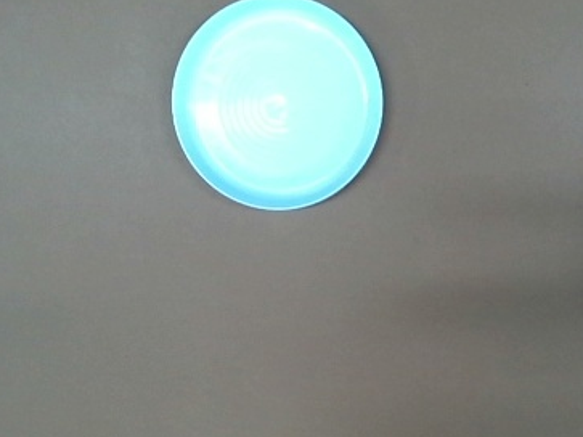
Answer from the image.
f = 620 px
The camera's distance to pixel (140, 4) comes out to 57 cm.
The camera sees pixel (537, 227) at a depth of 55 cm.
The photo places pixel (429, 317) at a depth of 57 cm.
The photo places pixel (375, 230) at a depth of 57 cm.
The camera is separated from pixel (12, 362) by 62 cm.
The distance from the camera to pixel (577, 315) is 56 cm.
